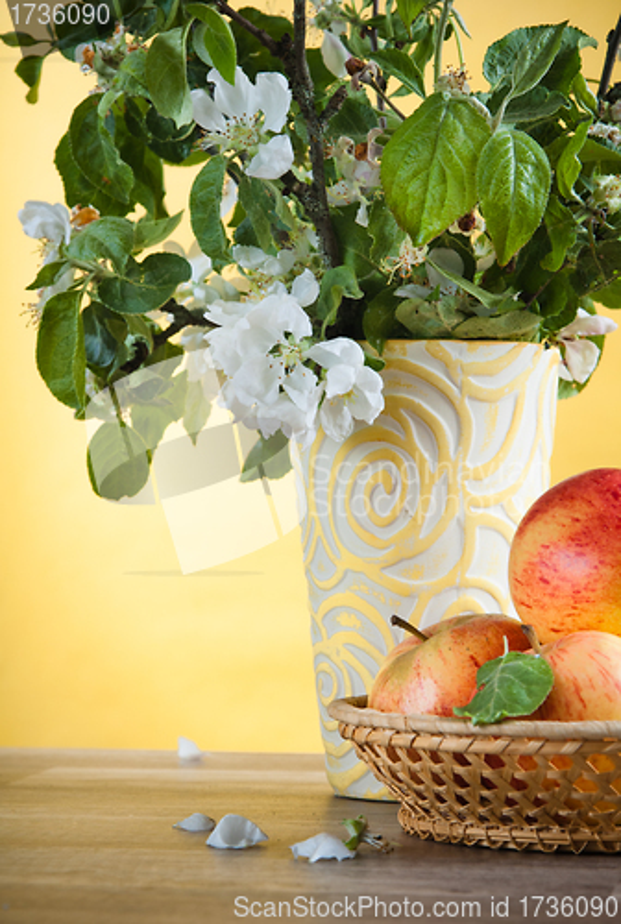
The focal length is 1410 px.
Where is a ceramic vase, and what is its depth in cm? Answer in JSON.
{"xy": [418, 510], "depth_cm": 70.2}
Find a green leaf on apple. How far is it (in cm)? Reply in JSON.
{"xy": [509, 688], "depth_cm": 54.4}
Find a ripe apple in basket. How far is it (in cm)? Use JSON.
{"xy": [442, 664], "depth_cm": 59.1}
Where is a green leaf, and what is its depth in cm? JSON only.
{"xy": [435, 165], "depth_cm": 60.7}
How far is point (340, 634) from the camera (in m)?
0.73
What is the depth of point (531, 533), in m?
0.63
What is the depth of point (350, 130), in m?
0.72
